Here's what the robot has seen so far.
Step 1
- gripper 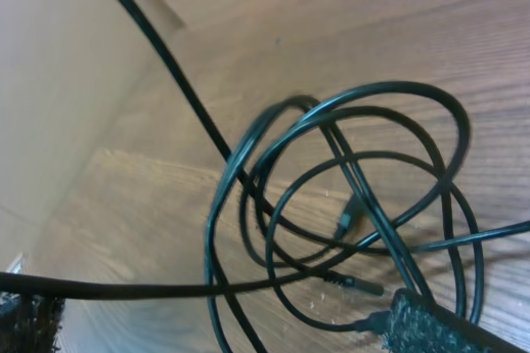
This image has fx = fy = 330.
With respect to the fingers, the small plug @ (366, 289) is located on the right.
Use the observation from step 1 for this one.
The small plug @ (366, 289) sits 227 mm from the camera.
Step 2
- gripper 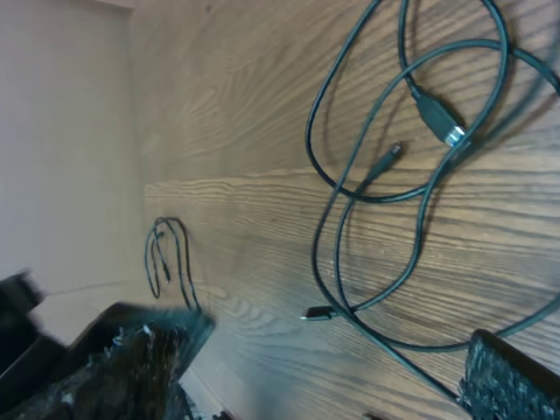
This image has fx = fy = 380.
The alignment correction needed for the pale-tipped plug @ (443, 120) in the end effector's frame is 70 mm to the right and 25 mm up.
